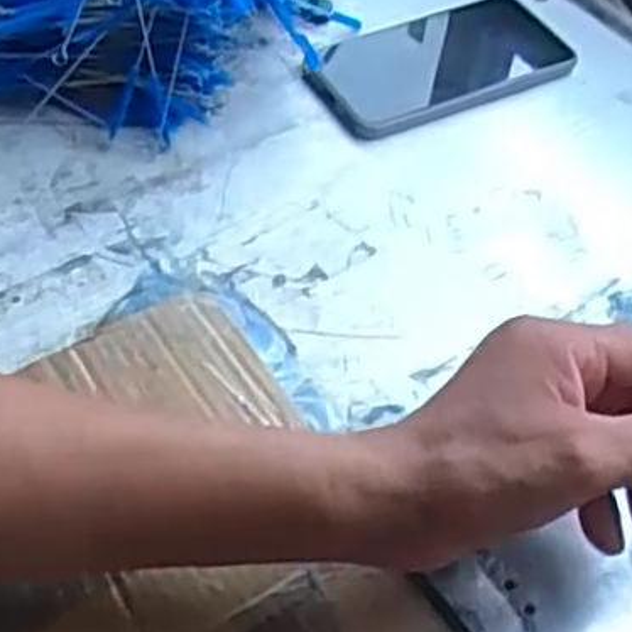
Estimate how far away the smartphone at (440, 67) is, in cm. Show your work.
Opposite edges: (323, 101), (548, 28)
Physical size across the line of sight: about 14.7 cm
Size in the image = sqrt((548 - 323)^2 + (101 - 28)^2) = 237 px
Focal length: about 1010 px
Depth = focal length * physical size / size in the image = 1010 * 14.7 / 237 = 62.6 cm
